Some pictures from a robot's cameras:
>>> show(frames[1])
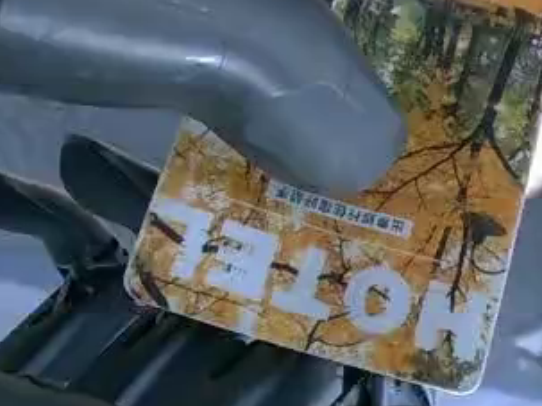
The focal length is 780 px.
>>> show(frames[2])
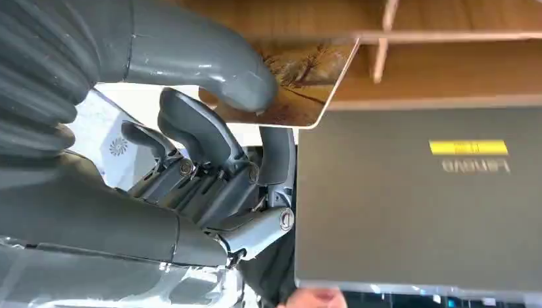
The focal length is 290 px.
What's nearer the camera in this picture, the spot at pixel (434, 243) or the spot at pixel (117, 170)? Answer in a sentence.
The spot at pixel (434, 243) sits closer.
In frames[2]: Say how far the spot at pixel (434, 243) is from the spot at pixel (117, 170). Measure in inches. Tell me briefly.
Approximately 54.4 in.
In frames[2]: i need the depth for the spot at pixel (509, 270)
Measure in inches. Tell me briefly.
Close to 8.9 in.
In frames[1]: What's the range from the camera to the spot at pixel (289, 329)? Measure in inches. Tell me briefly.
4.5 in from the camera.
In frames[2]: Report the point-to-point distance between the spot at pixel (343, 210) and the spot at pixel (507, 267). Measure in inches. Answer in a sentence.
It's about 5.3 in.
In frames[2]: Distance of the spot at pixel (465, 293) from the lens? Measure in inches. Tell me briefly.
Estimated at 8.7 in.
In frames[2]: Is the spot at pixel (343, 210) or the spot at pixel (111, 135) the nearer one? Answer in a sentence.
The spot at pixel (343, 210) is closer.
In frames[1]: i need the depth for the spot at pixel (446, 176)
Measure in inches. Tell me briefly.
Approximately 4.7 in.
